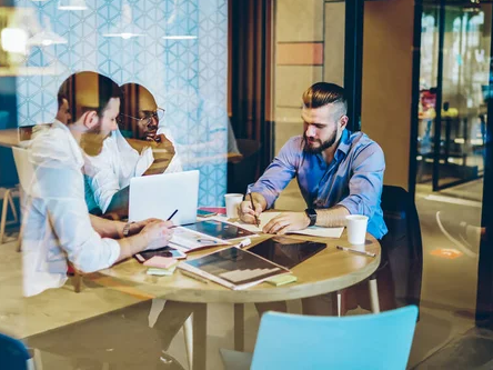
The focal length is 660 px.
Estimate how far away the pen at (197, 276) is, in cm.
204.7
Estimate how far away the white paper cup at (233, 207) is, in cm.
280.5
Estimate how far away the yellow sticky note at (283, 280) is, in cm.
200.4
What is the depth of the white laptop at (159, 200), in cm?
251.4
